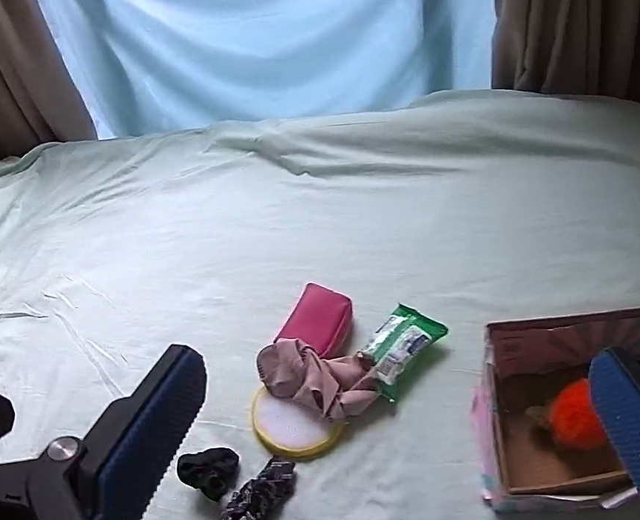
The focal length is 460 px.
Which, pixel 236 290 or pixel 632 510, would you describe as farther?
pixel 236 290

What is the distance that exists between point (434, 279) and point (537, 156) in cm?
29.7

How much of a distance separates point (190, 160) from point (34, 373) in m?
0.48

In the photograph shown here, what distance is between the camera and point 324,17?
906 mm

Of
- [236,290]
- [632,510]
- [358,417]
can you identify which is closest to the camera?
[632,510]

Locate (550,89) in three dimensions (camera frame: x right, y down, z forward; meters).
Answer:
(0.429, -0.322, 0.735)

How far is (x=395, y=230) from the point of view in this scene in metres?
0.61

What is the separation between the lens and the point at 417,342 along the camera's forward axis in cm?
46.5

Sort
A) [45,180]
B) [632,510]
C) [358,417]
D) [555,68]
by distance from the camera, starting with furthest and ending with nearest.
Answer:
[45,180] → [555,68] → [358,417] → [632,510]

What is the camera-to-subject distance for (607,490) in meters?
0.27

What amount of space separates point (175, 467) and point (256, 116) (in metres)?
0.88

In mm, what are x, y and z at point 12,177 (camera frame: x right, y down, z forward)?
(-790, -181, 946)

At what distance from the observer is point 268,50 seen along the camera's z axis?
97.9 cm

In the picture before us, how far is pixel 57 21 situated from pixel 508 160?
1.18 m

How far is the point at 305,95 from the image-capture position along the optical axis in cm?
104.9

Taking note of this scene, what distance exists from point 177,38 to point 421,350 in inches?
36.48

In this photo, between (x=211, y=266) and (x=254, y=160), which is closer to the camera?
(x=211, y=266)

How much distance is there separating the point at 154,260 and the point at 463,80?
77.6cm

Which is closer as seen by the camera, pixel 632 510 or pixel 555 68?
pixel 632 510

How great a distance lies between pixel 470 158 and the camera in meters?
0.68

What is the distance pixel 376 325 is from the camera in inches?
20.42

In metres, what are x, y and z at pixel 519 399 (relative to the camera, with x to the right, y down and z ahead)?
(0.192, 0.144, 0.408)

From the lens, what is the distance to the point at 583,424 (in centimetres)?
33.2
